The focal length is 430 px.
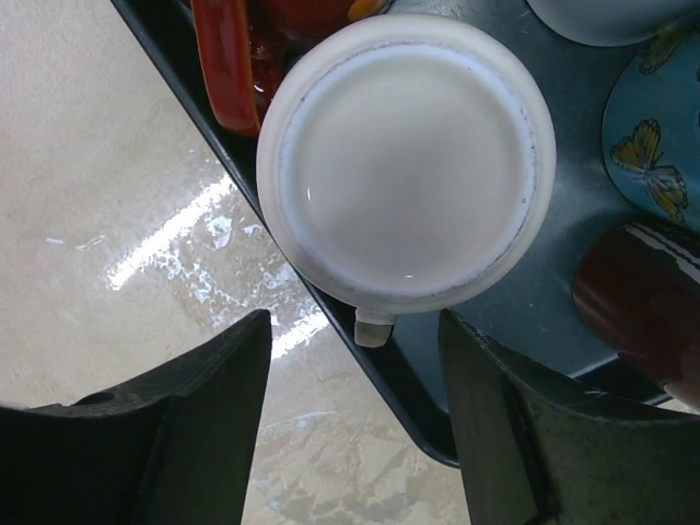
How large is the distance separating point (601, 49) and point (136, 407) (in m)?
0.209

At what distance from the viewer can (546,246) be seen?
8.12 inches

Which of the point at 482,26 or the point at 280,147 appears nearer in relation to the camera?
the point at 280,147

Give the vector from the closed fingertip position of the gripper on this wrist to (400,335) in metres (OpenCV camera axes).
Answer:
(0.023, 0.016, 0.075)

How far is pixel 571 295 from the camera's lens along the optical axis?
0.214 m

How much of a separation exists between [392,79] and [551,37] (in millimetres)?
111

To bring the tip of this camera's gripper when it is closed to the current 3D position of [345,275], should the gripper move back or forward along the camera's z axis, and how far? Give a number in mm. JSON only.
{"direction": "back", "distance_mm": 24}

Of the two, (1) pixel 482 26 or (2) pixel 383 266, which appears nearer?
(2) pixel 383 266

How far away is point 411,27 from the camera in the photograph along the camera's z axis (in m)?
0.104

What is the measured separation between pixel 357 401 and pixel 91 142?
18.9 centimetres

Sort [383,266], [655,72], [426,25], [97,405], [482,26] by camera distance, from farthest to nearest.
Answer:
1. [482,26]
2. [655,72]
3. [383,266]
4. [426,25]
5. [97,405]

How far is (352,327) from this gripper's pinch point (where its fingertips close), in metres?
0.053

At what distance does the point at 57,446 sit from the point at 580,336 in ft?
0.749

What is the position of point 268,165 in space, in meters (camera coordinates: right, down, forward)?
(-0.025, -0.028, 0.118)

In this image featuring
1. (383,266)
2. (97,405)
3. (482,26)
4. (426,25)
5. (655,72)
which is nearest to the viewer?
(97,405)

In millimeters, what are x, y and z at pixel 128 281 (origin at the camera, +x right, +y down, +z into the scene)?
(-121, 7, 225)

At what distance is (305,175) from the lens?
0.385ft

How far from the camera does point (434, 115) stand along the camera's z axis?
4.35 inches

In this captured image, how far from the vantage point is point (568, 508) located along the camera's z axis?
0.064m

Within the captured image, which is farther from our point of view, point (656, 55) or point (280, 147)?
point (656, 55)

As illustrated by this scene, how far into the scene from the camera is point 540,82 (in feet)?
0.599

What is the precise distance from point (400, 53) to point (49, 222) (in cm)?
20.3

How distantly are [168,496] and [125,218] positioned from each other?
0.583 ft

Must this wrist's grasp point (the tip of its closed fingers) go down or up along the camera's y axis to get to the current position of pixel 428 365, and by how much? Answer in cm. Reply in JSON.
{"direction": "down", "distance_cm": 3.4}

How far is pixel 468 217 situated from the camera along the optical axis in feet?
0.389

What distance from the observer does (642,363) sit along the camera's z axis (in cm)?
17.4

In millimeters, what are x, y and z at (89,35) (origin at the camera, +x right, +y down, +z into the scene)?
(-118, -102, 186)
